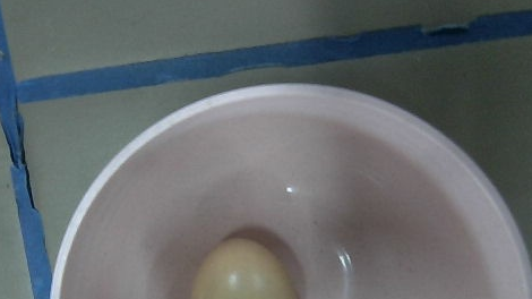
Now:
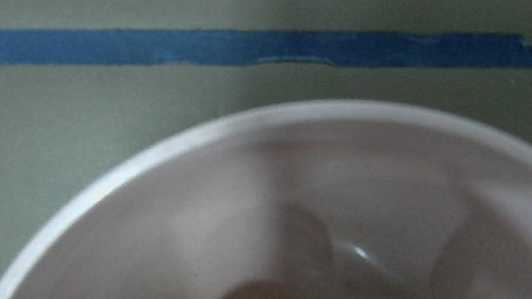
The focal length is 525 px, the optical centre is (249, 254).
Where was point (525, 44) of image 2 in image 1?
[424, 31]
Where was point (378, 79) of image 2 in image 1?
[318, 72]
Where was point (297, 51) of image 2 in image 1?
[257, 60]
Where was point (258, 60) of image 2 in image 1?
[230, 71]
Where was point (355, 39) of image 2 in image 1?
[298, 46]
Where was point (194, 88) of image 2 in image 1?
[188, 97]
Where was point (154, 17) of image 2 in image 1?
[155, 51]
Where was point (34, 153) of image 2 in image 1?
[84, 156]
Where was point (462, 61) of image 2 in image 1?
[378, 50]
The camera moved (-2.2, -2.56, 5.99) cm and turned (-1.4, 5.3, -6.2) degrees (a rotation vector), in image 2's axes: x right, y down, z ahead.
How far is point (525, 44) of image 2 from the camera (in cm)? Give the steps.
In image 1: (424, 31)
Lens distortion: small
Corrected for the turn = (424, 31) rotated by (1.4, -5.3, 6.2) degrees = (396, 40)
Disparity in x = 396 − 525 = -129 px
Pixels from centre = 396 − 249 = 147 px
Depth = (focal length × move right − pixels from centre × move ahead) / disparity = (525 × (-2.2) − 147 × 5.99) / (-129) = (-1155 − 880.53) / (-129) = -2035.53 / (-129) = 15.8 cm
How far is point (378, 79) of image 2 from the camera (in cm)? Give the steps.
In image 1: (318, 72)
Lens distortion: small
Corrected for the turn = (318, 72) rotated by (1.4, -5.3, 6.2) degrees = (289, 65)
Disparity in x = 289 − 378 = -89 px
Pixels from centre = 289 − 249 = 40 px
Depth = (focal length × move right − pixels from centre × move ahead) / disparity = (525 × (-2.2) − 40 × 5.99) / (-89) = (-1155 − 239.6) / (-89) = -1394.6 / (-89) = 15.7 cm
